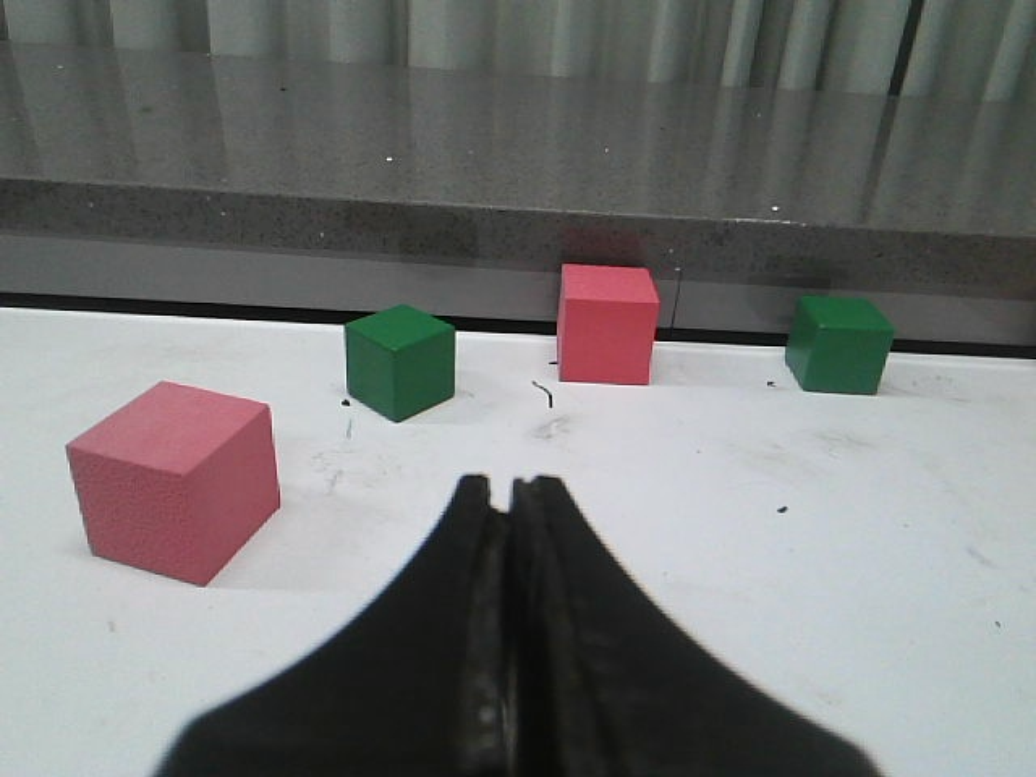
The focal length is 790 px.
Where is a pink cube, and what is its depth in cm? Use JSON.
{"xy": [174, 476], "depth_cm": 32.0}
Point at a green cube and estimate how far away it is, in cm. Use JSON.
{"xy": [400, 352], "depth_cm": 44.9}
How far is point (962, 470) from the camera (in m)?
0.456
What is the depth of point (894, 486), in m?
0.438
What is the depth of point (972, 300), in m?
0.569
